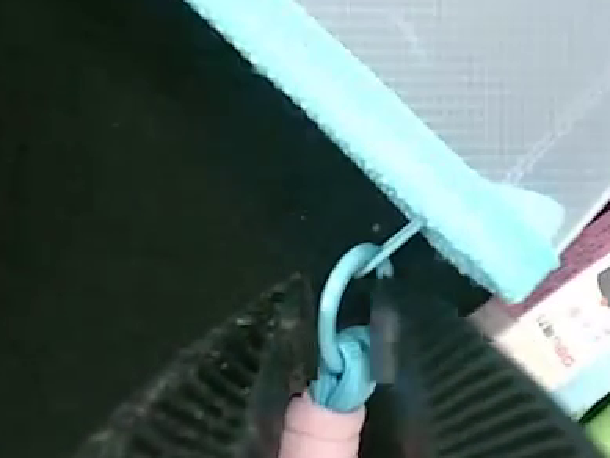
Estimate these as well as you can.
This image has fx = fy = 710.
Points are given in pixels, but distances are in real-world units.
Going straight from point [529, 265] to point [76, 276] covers 7.9 centimeters.
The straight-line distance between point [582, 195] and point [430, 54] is 4.3 centimeters.
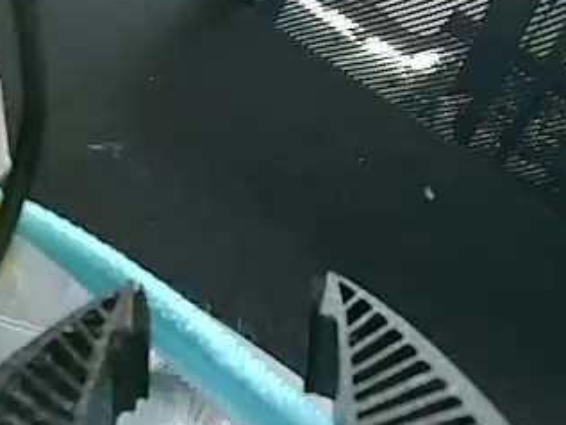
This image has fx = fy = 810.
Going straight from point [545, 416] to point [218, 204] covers 17.3 centimeters.
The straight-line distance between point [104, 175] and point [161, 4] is 17.5 centimeters.
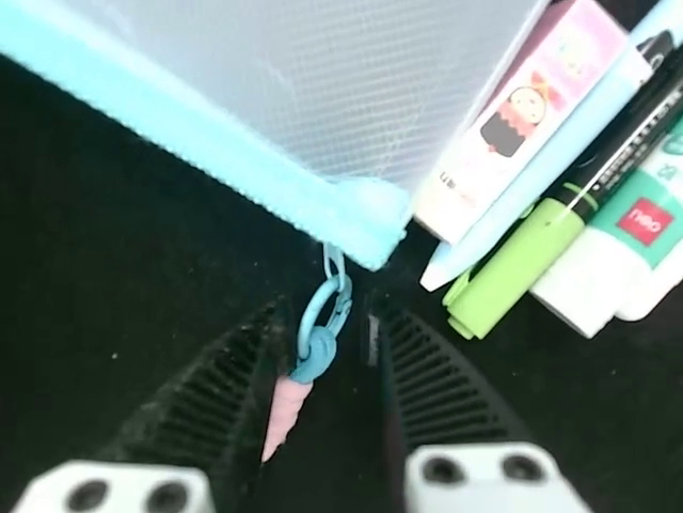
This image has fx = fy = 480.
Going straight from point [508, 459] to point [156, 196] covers 9.9 centimeters.
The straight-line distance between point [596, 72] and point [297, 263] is 8.7 centimeters.
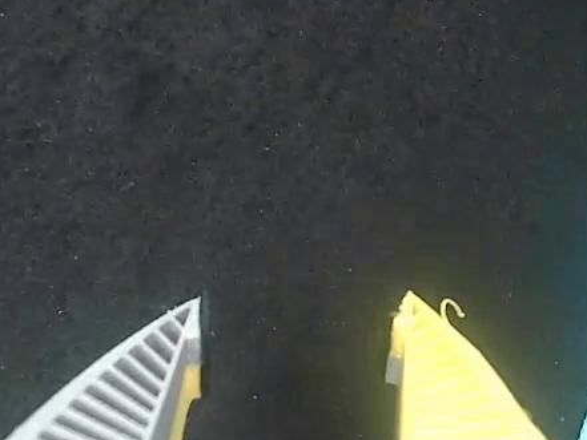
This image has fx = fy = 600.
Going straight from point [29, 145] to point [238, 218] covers 6.5 centimeters.
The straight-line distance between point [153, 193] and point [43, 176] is 3.2 centimeters.
